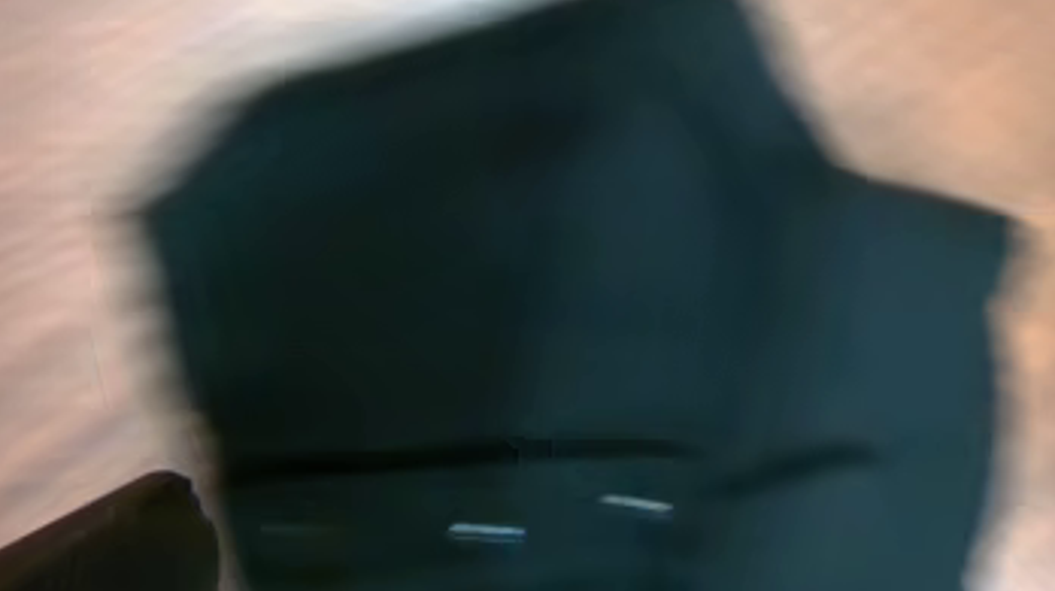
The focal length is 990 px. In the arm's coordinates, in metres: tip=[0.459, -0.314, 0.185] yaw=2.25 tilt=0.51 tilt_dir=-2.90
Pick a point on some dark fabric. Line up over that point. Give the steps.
Dark fabric: at (562, 316)
Where the gripper would land: (522, 302)
Gap right in the image ≈ 0.011 m
Gap up in the image ≈ -0.004 m
Image right, in the arm's axes = (cos(yaw), sin(yaw)) = (cos(2.25), sin(2.25)) = (-0.628, 0.778)
Image up, in the arm's axes = (-sin(yaw), cos(yaw)) = (-0.778, -0.628)
Move = gap right · image right + gap up · image up = 0.011 · (-0.628, 0.778) + (-0.004) · (-0.778, -0.628) = (-0.004, 0.011) m
Target = tip + move = (0.459, -0.314) + (-0.004, 0.011) = (0.455, -0.303) m
Length of the move = √((-0.004)² + 0.011²) = 0.012 m
Already lined up (within 0.02 m)? 0.012 < 0.02, so yes
